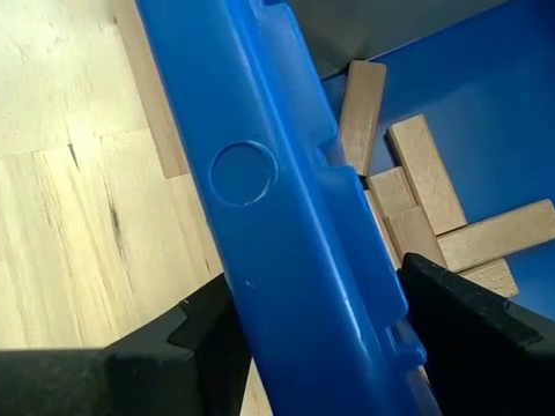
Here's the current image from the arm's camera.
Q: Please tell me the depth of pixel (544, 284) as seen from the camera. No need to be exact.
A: 23 centimetres
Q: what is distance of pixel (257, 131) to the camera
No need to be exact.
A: 6 centimetres
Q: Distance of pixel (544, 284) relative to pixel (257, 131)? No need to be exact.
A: 24 centimetres
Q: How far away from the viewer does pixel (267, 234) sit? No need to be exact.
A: 6 centimetres
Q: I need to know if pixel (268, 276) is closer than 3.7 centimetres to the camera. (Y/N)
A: N
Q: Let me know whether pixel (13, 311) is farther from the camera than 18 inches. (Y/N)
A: N
